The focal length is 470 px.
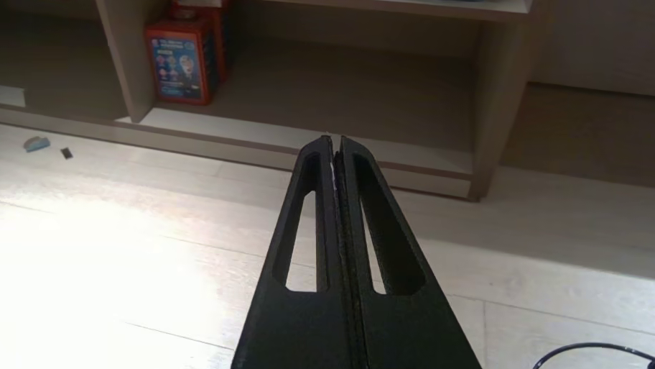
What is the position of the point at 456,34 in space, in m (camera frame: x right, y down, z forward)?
(0.353, -0.414, 1.303)

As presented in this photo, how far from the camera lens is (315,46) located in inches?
54.15

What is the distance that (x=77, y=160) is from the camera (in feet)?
3.63

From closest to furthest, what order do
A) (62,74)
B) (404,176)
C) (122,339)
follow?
(122,339) → (404,176) → (62,74)

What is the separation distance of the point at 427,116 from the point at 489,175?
0.23 metres

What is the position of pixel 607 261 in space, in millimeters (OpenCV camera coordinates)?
(546, 150, 959)

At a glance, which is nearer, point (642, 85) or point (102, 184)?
point (102, 184)

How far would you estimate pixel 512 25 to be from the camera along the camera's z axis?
85.7cm

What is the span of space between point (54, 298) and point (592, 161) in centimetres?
121.3

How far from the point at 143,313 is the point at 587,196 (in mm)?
963

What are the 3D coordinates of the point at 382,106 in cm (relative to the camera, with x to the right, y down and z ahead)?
(13.5, -19.6, 117.5)

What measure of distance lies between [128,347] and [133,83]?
588 millimetres

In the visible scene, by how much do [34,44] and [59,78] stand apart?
0.768 ft

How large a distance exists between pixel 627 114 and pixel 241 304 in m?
1.13

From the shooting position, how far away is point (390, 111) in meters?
1.16

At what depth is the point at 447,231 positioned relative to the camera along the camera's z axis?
3.270ft

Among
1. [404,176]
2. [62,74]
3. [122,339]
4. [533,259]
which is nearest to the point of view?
[122,339]

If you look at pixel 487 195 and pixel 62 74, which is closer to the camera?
pixel 487 195

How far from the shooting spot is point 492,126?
0.93 m

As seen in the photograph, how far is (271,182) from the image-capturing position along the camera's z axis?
3.542 feet

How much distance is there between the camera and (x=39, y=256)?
35.48 inches

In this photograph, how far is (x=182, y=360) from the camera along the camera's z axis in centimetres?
77.0

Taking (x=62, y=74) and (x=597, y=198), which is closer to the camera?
(x=597, y=198)
